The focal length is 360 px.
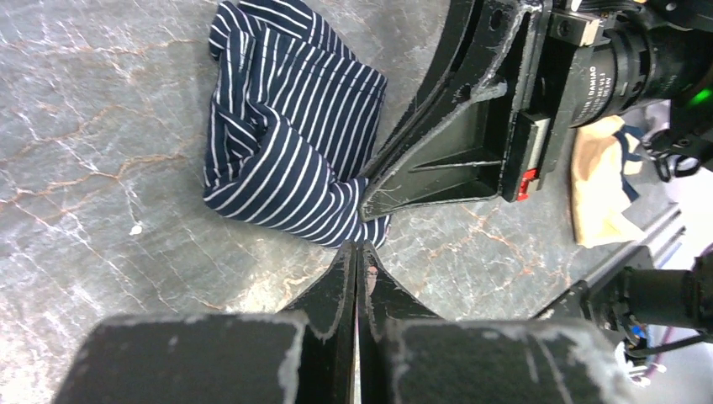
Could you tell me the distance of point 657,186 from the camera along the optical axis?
0.57 meters

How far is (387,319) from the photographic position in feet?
0.24

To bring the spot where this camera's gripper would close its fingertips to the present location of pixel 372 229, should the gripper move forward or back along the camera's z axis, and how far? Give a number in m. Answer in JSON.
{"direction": "forward", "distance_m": 0.072}

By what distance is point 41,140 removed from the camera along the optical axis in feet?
0.50

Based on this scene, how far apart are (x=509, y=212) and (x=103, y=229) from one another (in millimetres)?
303

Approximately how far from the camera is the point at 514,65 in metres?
0.16

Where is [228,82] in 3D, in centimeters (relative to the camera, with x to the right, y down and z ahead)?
(-7.1, -6.4, 19.3)

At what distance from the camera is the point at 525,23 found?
0.481 feet

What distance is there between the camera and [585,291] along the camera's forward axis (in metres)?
0.39

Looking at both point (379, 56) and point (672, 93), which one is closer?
point (672, 93)

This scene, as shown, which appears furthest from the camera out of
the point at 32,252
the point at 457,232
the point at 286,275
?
the point at 457,232

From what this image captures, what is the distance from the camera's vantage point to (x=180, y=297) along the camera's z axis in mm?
172

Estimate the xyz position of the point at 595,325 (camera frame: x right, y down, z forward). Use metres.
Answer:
(0.246, 0.128, 0.378)

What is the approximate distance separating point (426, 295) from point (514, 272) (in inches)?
4.31

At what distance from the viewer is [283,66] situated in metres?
0.22

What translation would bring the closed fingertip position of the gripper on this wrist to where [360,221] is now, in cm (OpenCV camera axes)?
(0.1, -0.8, 5.7)

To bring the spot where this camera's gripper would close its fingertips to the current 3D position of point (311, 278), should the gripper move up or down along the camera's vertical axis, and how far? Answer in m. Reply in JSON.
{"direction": "down", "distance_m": 0.025}

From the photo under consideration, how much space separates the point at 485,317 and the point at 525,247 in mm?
87

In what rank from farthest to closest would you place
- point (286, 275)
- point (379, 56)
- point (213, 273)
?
point (379, 56), point (286, 275), point (213, 273)

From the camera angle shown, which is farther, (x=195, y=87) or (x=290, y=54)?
(x=290, y=54)

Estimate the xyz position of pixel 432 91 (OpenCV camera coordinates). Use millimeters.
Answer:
(36, -57, 184)

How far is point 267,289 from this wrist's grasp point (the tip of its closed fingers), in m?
0.07

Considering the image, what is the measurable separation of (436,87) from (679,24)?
0.12m

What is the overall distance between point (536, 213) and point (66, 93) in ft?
1.21

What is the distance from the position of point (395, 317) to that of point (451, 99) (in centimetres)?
12.5

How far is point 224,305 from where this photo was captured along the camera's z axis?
0.601 ft

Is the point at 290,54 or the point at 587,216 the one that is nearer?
the point at 290,54
